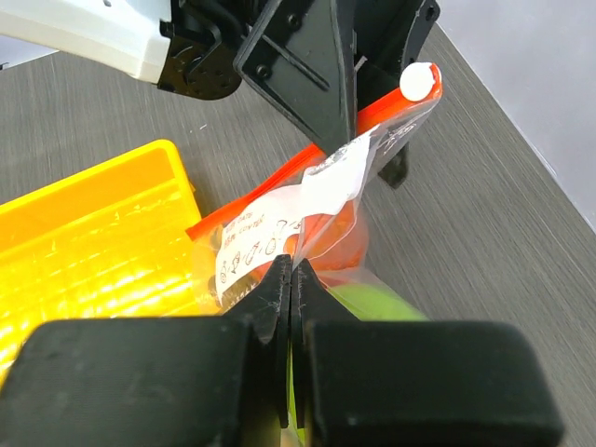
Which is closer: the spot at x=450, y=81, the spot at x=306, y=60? spot at x=306, y=60
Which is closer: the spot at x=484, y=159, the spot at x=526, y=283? spot at x=526, y=283
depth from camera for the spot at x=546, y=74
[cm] 38.3
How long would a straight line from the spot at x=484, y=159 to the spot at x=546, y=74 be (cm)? 10.5
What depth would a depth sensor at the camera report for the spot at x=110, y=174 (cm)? 41.9
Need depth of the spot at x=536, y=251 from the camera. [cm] 38.7
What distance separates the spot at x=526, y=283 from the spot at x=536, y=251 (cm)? 3.9
